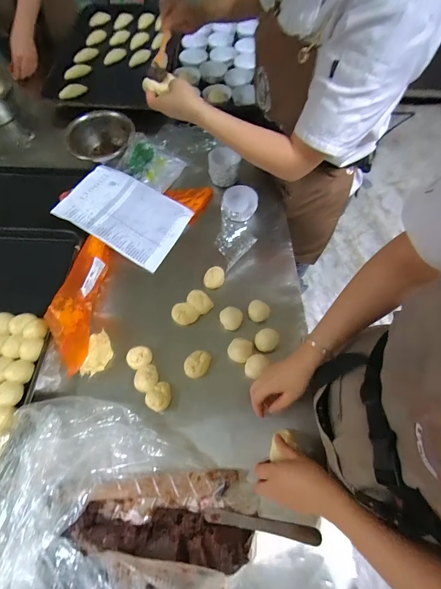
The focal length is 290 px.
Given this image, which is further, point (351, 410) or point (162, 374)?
point (162, 374)

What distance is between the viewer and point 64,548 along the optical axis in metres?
0.423

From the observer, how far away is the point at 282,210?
2.765 feet

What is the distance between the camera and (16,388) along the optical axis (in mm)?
571

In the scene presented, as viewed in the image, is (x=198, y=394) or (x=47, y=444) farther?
(x=198, y=394)

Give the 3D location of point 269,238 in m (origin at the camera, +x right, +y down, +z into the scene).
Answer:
(0.131, -0.149, 0.786)

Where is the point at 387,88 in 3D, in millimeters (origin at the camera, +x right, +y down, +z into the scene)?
(274, -337, 478)

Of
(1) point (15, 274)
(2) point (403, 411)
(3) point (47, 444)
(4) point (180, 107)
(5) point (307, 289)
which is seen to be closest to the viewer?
(2) point (403, 411)

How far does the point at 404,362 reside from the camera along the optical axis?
0.923 ft

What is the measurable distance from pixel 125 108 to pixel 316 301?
1.264m

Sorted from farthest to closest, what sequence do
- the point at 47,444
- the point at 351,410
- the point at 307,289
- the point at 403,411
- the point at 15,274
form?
the point at 307,289 > the point at 15,274 > the point at 47,444 > the point at 351,410 > the point at 403,411

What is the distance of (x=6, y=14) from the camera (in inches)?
38.60

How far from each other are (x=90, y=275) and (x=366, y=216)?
6.083 feet

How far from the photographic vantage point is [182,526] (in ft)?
1.643

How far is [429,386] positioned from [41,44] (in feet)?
5.066

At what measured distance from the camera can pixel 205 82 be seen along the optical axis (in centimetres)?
104.9

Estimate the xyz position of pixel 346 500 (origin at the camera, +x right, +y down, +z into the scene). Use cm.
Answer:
(17.3, 28.3, 40.2)

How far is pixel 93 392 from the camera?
0.621 meters

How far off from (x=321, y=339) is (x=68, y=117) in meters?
1.099

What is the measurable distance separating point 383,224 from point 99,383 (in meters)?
1.943

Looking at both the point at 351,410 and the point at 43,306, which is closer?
the point at 351,410

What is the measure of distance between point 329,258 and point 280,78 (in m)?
1.328

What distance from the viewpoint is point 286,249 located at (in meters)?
0.778
